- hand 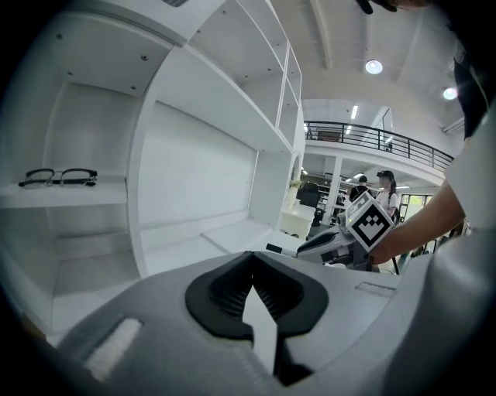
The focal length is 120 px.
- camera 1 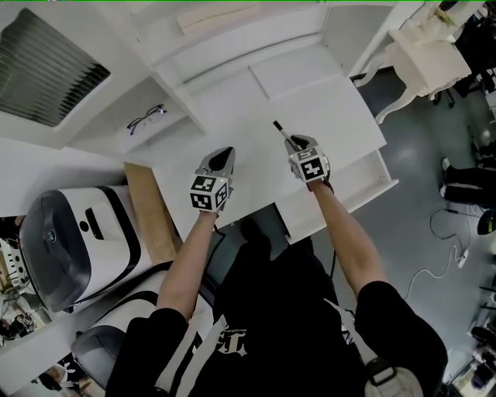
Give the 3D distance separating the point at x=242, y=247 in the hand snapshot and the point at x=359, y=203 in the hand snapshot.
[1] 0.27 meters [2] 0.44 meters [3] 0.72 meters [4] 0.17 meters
[2] 0.44 meters

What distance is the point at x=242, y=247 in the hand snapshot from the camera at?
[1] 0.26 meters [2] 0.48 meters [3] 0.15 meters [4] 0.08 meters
[2] 0.48 meters

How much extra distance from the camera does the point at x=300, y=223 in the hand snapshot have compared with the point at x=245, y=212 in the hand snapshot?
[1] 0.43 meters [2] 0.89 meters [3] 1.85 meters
[1] 0.43 meters

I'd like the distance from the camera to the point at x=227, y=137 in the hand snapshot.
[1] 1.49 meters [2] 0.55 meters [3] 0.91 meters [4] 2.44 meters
[2] 0.55 meters

